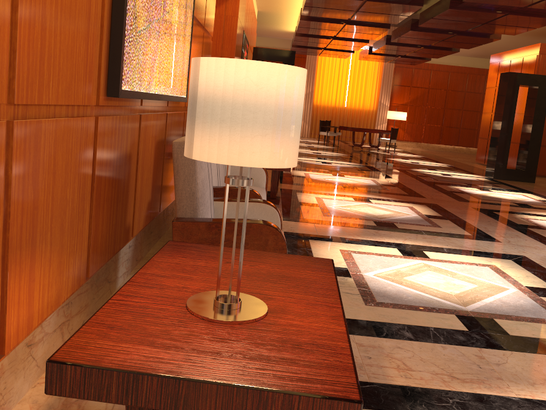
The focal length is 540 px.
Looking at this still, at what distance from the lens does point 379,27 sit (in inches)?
505

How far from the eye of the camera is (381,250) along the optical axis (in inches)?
191

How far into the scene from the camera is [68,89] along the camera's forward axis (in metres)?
2.01

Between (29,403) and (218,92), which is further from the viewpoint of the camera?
(29,403)

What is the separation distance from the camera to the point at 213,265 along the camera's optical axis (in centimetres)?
209

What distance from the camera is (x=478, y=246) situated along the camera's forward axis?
545 centimetres

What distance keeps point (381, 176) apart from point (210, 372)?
32.7 ft

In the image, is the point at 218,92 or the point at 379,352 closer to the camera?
the point at 218,92

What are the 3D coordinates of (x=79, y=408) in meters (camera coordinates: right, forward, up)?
(-0.71, 2.01, -0.74)

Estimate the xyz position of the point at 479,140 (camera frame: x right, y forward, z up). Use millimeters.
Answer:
(6736, 17775, 2103)

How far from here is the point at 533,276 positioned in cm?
453

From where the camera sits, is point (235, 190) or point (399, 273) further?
point (399, 273)

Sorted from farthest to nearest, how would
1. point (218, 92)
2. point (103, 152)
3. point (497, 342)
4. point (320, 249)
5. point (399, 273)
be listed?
point (320, 249), point (399, 273), point (497, 342), point (103, 152), point (218, 92)

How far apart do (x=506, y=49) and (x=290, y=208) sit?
1742 cm

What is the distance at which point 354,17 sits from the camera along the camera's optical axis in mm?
11746

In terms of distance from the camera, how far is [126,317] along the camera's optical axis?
5.02 feet

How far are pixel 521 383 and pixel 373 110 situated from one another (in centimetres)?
2214

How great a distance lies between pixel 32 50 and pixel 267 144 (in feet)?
2.77

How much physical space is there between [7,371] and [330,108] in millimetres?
22787

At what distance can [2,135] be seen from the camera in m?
1.55

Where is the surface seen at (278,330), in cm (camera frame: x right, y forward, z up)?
(2, 155, -35)

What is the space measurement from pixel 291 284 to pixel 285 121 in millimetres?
717

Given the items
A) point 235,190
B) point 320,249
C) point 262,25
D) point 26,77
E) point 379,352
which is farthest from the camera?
point 262,25
